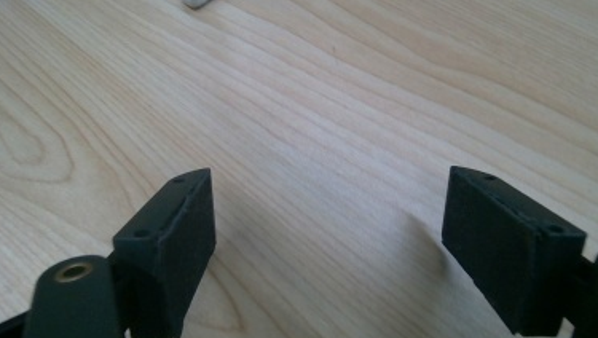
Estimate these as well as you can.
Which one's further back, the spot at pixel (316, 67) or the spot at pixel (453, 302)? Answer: the spot at pixel (316, 67)
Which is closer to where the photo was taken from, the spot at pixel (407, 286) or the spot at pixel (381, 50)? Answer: the spot at pixel (407, 286)
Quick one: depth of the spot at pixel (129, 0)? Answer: 0.156m
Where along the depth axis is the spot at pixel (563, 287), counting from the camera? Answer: 0.063m
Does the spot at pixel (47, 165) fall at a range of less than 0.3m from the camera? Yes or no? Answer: yes
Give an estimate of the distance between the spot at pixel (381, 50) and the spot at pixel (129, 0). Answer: 0.115m
